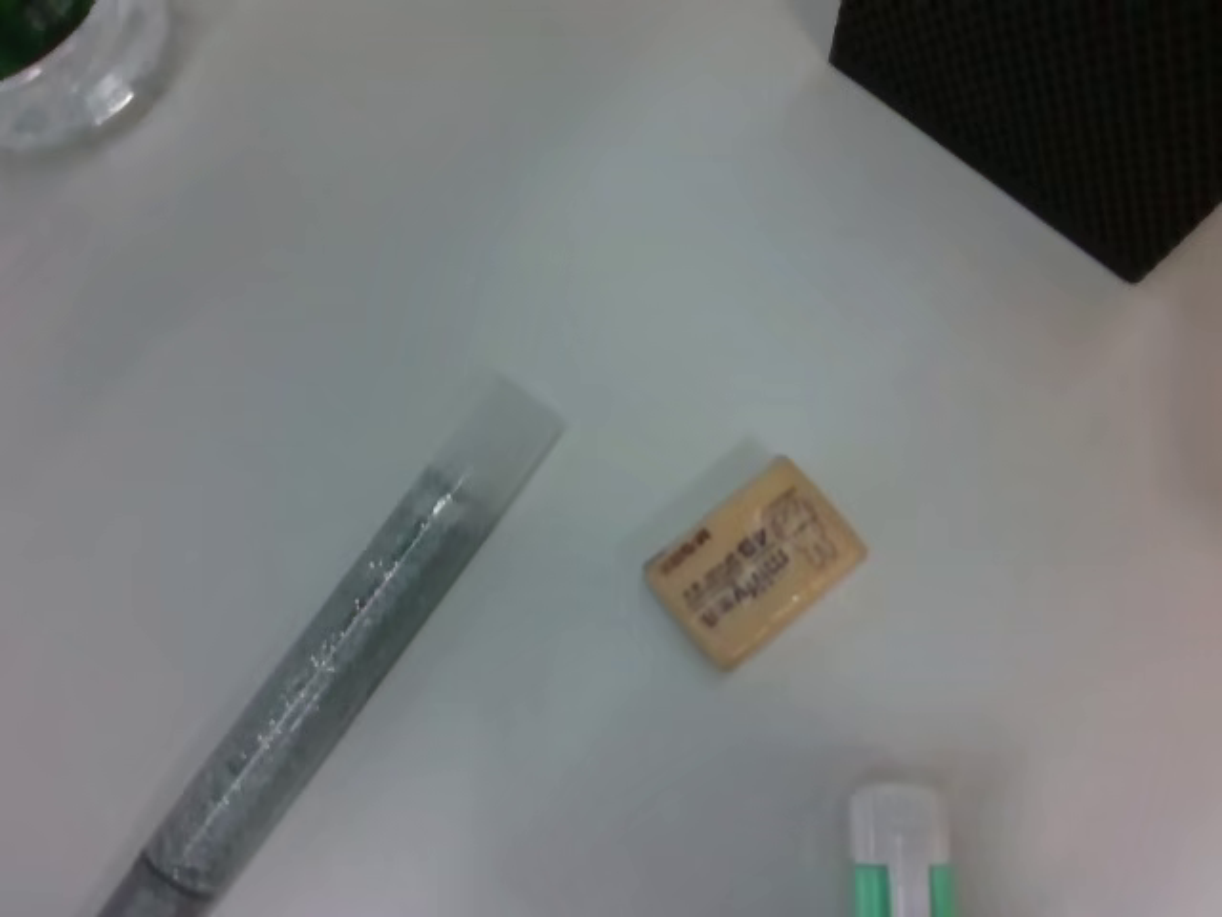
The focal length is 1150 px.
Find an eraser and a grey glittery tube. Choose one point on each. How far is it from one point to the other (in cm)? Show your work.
Eraser: pixel (766, 554), depth ≈ 19.1 cm
Grey glittery tube: pixel (384, 600), depth ≈ 19.6 cm
Difference across the image ≈ 6.5 cm
Depth difference = 19.6 − 19.1 = 0.5 cm
Distance = √(difference across the image² + depth difference²) = √(6.5² + 0.5²) = 6.5 cm
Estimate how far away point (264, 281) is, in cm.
21.7
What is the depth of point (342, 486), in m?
0.206
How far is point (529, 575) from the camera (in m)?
0.201
